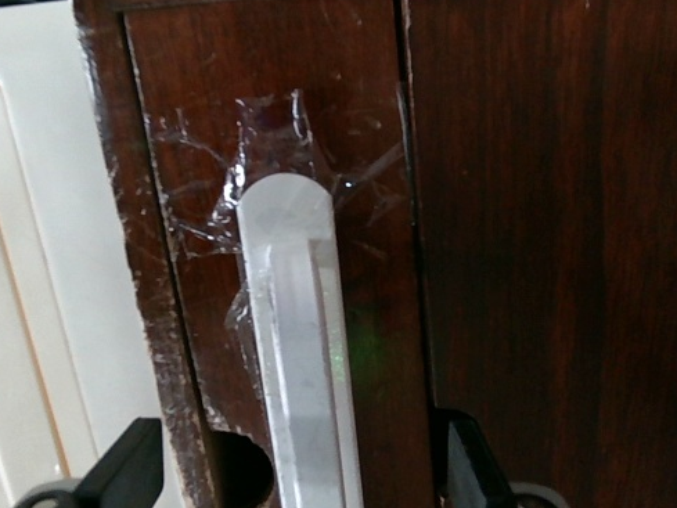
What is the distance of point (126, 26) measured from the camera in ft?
0.50

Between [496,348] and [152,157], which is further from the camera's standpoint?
[496,348]

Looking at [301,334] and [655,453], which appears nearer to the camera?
[301,334]

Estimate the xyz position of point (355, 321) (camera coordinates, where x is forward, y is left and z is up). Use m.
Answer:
(0.187, -0.006, -0.023)

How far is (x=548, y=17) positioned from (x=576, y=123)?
0.115 feet

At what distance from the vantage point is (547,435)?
0.688 ft

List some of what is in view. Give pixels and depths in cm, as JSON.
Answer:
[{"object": "white handle", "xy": [295, 310], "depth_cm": 15.2}]

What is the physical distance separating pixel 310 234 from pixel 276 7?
68 millimetres

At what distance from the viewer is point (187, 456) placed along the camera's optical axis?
19.5 centimetres

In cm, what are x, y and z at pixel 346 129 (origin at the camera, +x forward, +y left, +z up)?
(16.8, -0.3, 3.9)

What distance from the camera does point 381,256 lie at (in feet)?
0.59

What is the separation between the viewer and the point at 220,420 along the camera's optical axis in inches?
7.63

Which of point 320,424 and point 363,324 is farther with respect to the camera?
point 363,324

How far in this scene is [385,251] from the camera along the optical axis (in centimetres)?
18.1

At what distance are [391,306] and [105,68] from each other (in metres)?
0.12

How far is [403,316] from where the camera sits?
0.618 feet

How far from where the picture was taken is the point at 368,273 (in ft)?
0.60

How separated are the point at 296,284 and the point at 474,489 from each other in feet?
0.23
